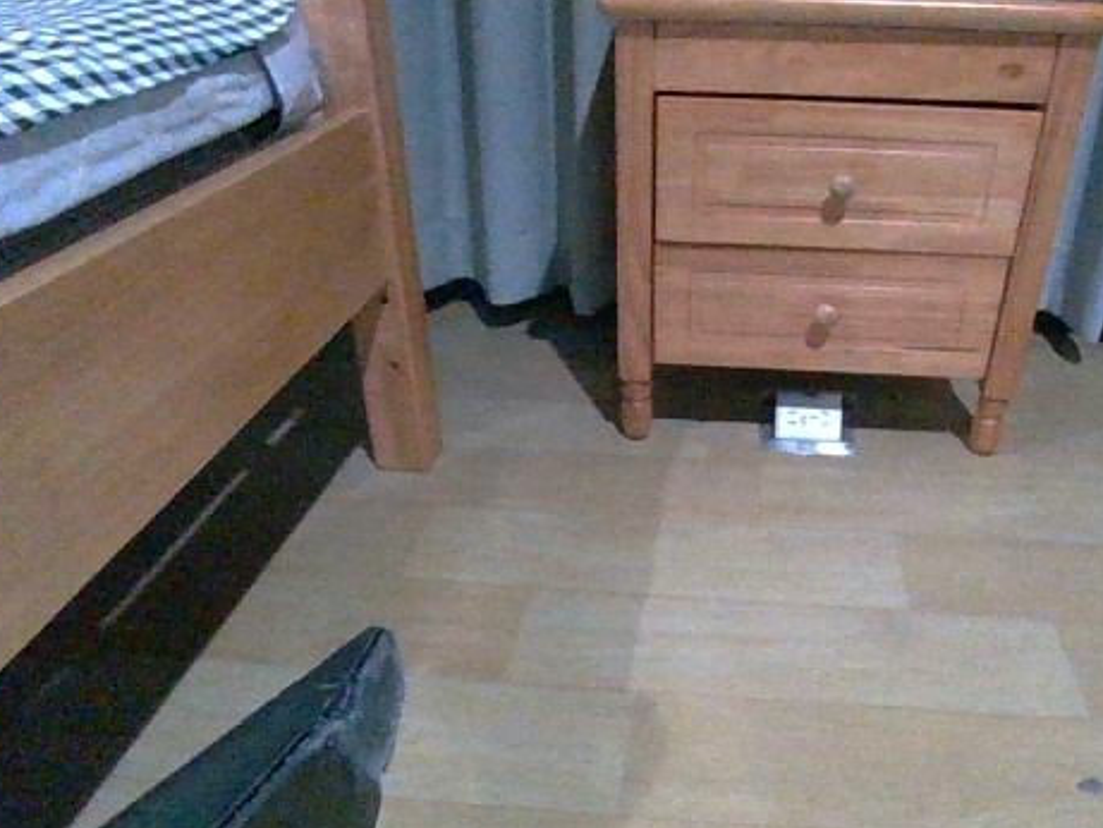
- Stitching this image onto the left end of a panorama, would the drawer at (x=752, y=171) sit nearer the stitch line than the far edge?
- yes
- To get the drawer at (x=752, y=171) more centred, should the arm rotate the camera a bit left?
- no
